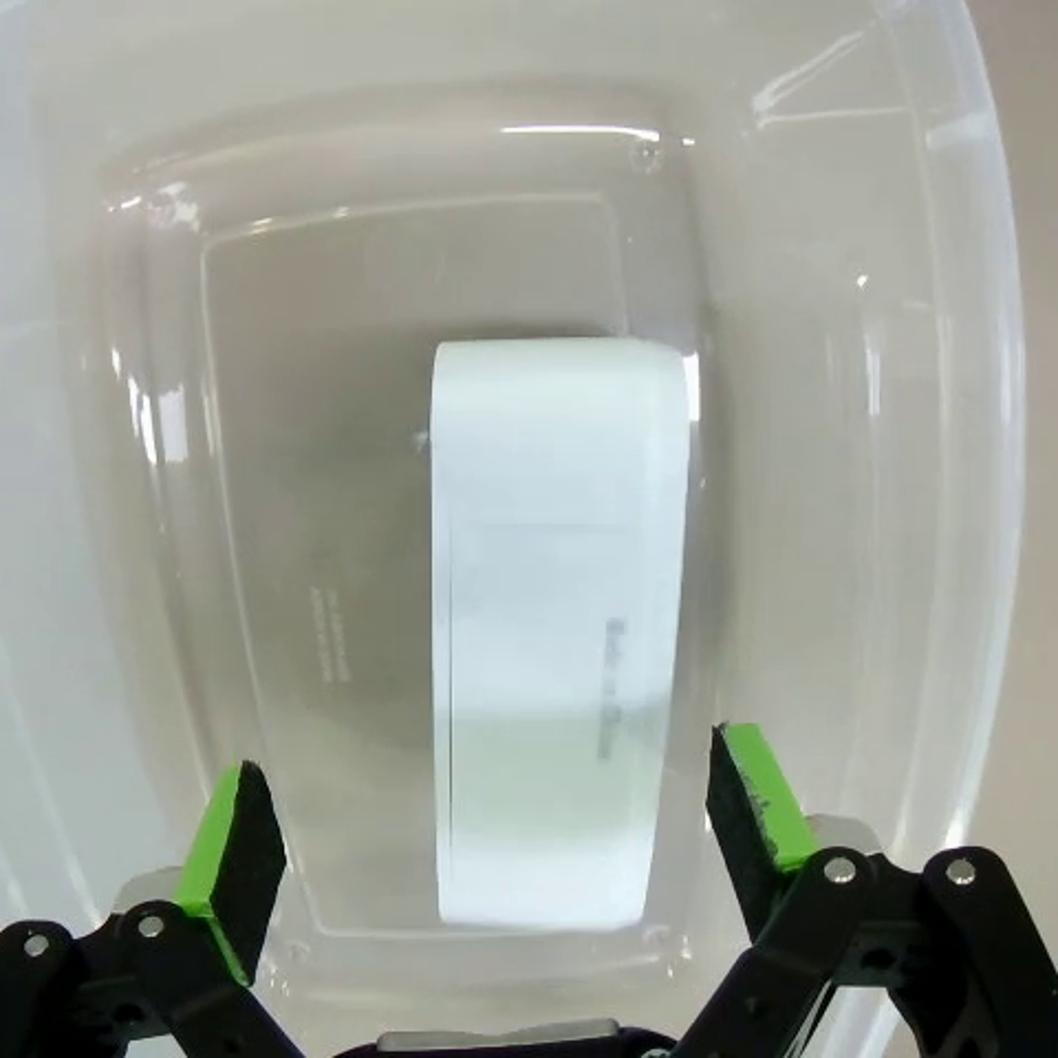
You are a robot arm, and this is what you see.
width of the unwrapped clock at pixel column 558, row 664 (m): 0.046
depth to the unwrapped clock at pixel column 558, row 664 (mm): 149
